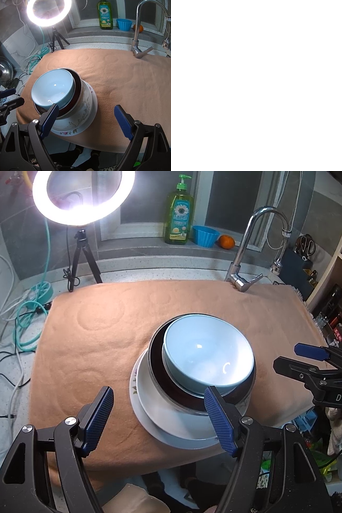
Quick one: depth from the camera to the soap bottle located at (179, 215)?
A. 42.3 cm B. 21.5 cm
A

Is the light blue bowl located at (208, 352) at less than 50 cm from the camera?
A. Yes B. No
A

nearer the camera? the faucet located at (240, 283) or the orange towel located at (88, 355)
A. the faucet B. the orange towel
B

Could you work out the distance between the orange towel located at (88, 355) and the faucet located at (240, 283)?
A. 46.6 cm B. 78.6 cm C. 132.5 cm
A

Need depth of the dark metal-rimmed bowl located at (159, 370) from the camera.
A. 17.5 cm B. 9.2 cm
A

